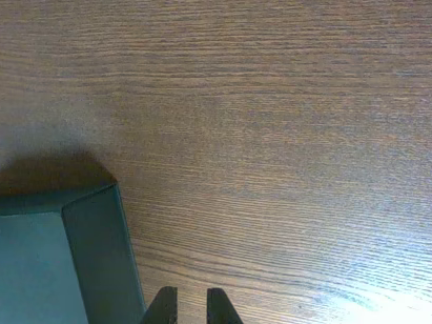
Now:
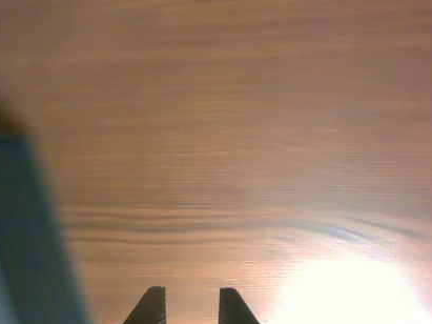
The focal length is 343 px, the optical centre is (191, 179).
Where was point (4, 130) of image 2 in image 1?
[102, 177]
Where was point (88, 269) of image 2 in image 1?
[154, 289]
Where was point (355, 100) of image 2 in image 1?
[400, 195]
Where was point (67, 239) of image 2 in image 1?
[141, 264]
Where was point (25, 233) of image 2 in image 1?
[110, 264]
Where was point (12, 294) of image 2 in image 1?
[98, 312]
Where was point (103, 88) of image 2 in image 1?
[178, 156]
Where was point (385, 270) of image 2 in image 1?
out of view
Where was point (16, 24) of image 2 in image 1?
[116, 99]
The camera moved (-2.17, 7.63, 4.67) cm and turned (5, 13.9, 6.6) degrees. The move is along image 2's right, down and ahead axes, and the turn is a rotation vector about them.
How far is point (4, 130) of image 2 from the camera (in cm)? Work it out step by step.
In image 1: (102, 177)
Lens distortion: small
Without the rotation = (102, 177) rotated by (-5, -13.9, -6.6) degrees = (7, 225)
Disparity in y = 225 - 130 = 95 px
Pixels from centre = 225 - 179 = 46 px
Depth = (focal length * move down - pixels from centre * move ahead) / disparity = (343 * 7.63 - 46 * 4.67) / 95 = (2617.09 - 214.82) / 95 = 2402.27 / 95 = 25.3 cm
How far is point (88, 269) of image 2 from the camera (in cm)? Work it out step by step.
In image 1: (154, 289)
Lens distortion: small
Without the rotation = (154, 289) rotated by (-5, -13.9, -6.6) degrees = (79, 339)
Disparity in y = 339 - 269 = 70 px
Pixels from centre = 339 - 179 = 160 px
Depth = (focal length * move down - pixels from centre * move ahead) / disparity = (343 * 7.63 - 160 * 4.67) / 70 = (2617.09 - 747.2) / 70 = 1869.89 / 70 = 26.7 cm
